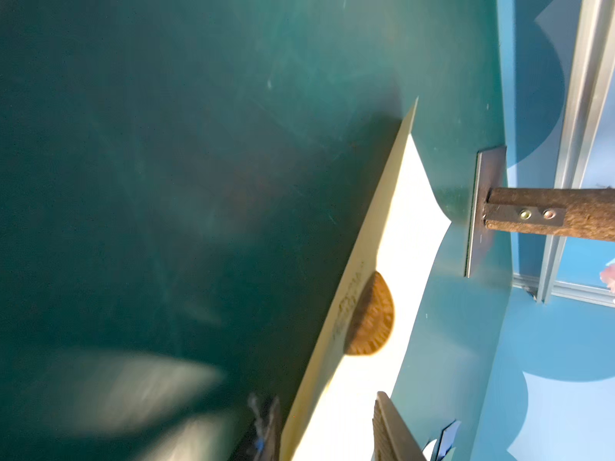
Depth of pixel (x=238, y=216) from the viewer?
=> 8.8 centimetres
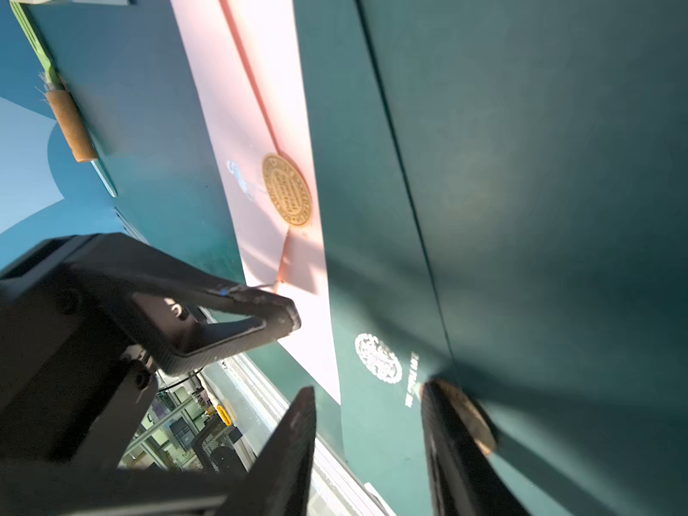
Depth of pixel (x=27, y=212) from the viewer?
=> 56.2 centimetres
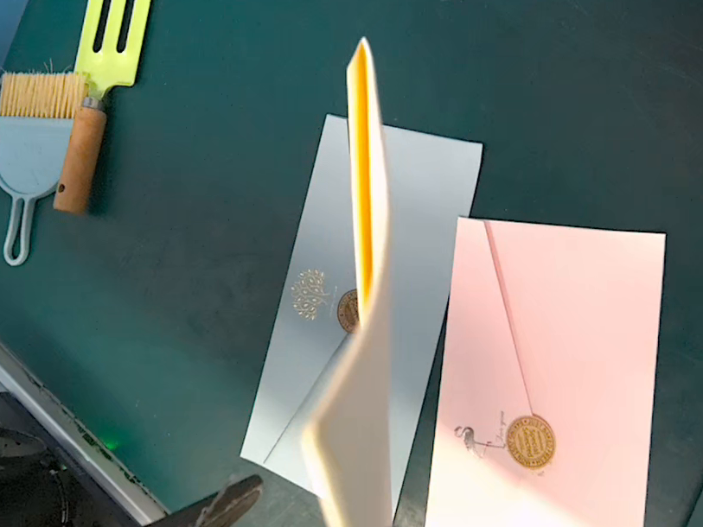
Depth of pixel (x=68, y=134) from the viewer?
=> 48.6 centimetres
